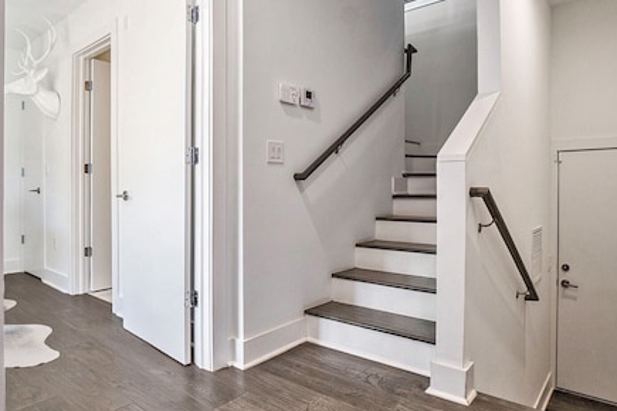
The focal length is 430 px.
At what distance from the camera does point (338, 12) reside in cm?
295

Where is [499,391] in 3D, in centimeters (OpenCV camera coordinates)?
(111, 108, 247)

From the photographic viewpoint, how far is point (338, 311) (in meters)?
2.68

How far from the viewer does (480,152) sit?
2124 millimetres

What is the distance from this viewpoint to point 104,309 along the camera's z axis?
3.57 m

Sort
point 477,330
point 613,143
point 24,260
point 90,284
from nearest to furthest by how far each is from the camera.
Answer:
point 477,330 → point 613,143 → point 90,284 → point 24,260

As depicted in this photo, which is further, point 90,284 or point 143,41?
point 90,284

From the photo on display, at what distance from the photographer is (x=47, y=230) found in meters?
4.49

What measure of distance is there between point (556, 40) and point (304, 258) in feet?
10.3

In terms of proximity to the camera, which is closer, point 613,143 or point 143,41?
point 143,41

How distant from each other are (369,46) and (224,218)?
1860mm

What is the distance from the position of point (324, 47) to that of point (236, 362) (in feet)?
6.62

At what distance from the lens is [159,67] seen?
102 inches

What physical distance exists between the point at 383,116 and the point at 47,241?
358 centimetres

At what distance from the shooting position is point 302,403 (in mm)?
1974

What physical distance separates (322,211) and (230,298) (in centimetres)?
84

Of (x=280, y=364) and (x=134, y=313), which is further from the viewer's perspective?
(x=134, y=313)

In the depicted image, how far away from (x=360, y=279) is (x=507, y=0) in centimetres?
191

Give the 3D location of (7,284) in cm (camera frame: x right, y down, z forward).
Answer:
(-303, 79, 454)

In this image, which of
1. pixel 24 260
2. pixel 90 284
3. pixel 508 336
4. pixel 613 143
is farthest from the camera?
pixel 24 260

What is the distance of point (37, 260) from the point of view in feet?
15.4

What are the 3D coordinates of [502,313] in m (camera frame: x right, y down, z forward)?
(1.18, 0.65, 2.56)

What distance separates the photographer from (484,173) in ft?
7.20
